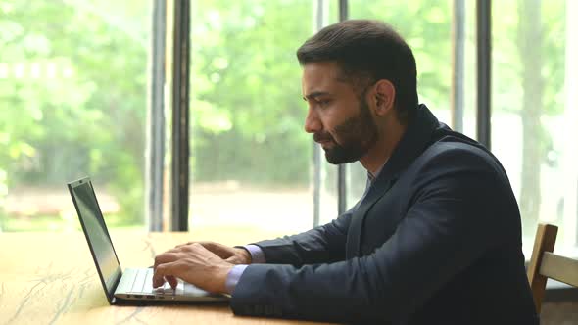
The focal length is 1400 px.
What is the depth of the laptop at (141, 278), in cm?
237.5
